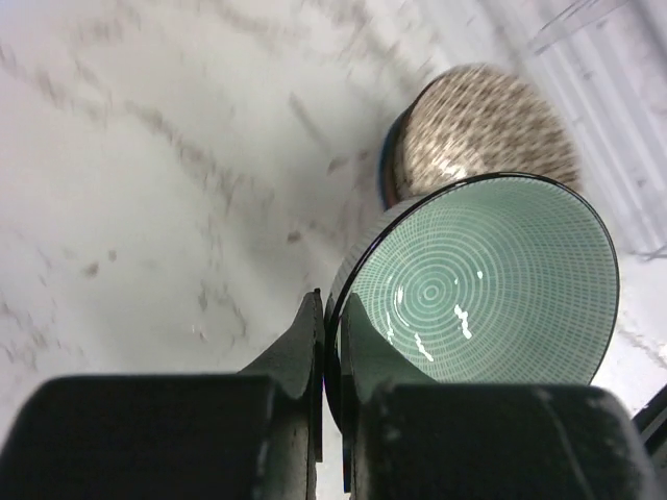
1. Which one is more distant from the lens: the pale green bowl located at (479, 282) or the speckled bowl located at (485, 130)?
speckled bowl
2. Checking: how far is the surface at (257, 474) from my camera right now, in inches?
1.4
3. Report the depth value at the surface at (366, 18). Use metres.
0.310
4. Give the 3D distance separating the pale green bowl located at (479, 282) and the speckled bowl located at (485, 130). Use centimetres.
13.6
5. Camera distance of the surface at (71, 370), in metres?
0.240
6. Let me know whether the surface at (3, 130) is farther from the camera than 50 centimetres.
No
